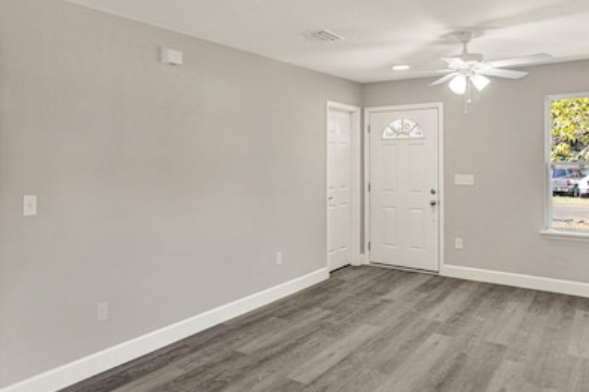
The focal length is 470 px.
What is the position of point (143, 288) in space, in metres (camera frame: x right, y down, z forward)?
(-1.16, 0.71, 3.54)

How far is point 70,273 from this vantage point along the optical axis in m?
3.03

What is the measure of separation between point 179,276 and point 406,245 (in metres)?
3.41

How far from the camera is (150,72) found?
11.4 feet

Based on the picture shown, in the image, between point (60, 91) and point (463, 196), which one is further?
point (463, 196)

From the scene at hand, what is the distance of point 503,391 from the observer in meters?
3.13

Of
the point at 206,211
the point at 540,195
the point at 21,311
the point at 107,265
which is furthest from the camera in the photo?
the point at 540,195

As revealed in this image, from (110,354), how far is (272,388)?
1192 millimetres

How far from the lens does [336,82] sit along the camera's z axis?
5841 mm

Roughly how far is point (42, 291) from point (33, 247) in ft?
0.97

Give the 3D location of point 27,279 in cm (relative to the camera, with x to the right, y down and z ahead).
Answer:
(-164, 51, 279)

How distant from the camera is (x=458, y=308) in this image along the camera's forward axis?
4.78 meters

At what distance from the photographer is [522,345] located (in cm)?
389

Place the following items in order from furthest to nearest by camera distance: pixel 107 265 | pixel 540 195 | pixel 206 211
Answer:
pixel 540 195, pixel 206 211, pixel 107 265

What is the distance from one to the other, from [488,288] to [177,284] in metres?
3.57

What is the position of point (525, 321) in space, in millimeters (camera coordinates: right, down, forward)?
(2088, 1132, 4427)

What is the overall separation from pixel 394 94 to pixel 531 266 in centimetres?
262

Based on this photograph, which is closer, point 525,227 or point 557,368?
point 557,368

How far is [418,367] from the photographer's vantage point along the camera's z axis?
11.3 feet

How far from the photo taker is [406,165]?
20.3ft

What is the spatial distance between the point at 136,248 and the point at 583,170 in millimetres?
4599

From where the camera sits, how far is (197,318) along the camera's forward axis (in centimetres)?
398

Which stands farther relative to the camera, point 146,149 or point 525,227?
point 525,227
